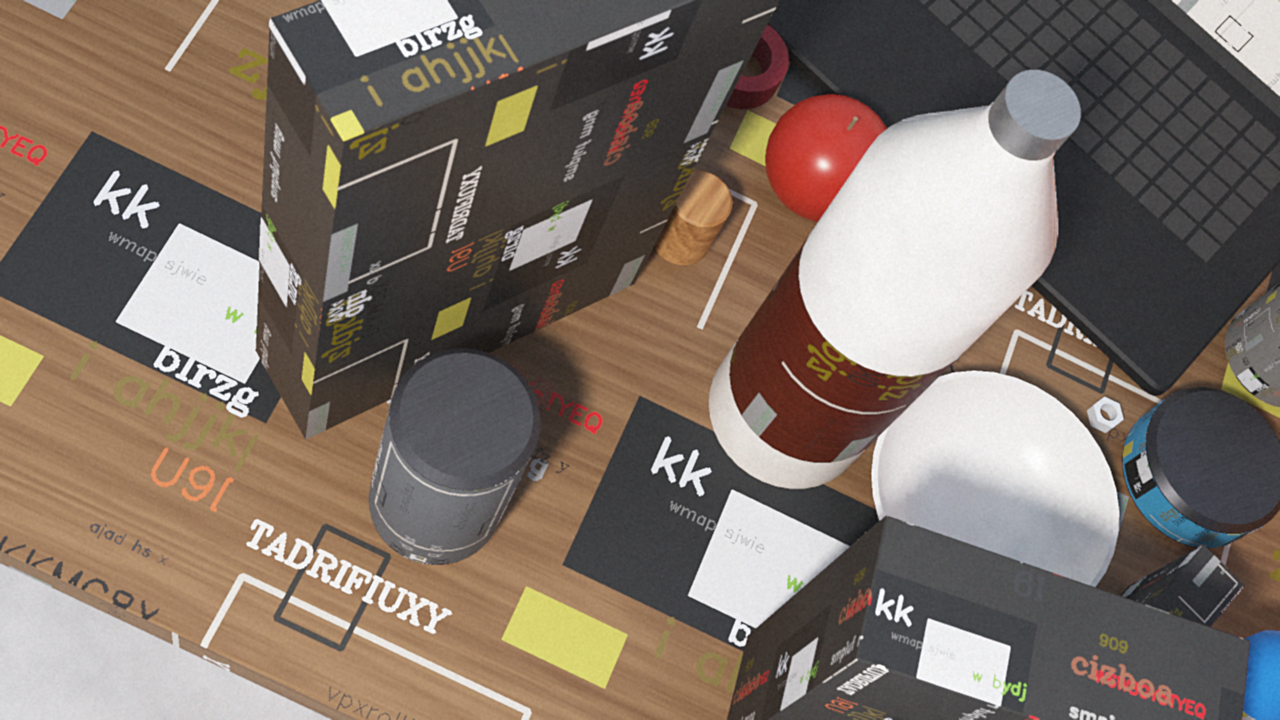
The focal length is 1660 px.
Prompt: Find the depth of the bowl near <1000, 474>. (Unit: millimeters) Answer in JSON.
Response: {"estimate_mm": 901}

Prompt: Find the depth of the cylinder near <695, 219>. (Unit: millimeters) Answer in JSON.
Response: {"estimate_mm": 870}

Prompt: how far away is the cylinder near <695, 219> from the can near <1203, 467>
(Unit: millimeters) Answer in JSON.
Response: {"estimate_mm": 306}

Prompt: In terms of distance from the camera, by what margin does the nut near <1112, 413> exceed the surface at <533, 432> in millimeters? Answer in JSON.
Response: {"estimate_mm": 211}

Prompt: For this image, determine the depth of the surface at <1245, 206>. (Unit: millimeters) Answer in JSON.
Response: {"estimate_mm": 1002}

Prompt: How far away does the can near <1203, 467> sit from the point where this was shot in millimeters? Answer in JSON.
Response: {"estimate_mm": 895}

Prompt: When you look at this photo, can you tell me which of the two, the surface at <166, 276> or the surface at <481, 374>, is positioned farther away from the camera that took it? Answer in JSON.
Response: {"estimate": "surface at <166, 276>"}

